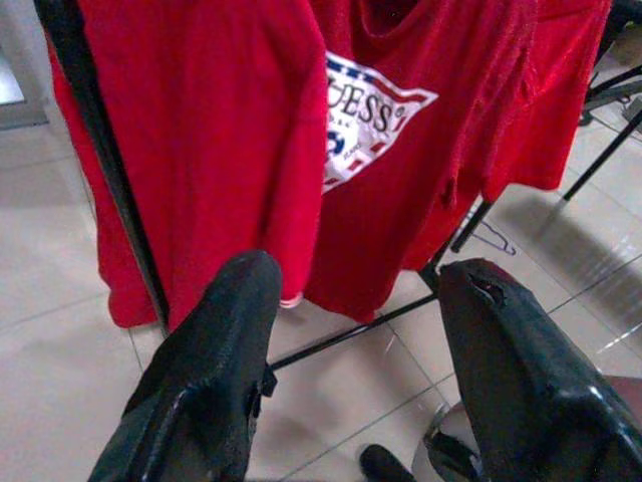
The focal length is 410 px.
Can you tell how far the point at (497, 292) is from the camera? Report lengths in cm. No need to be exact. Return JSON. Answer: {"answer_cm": 8}
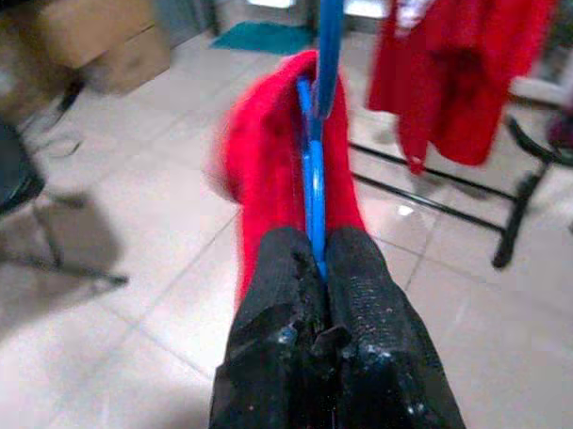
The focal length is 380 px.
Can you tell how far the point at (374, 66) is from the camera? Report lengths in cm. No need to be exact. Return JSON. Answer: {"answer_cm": 102}
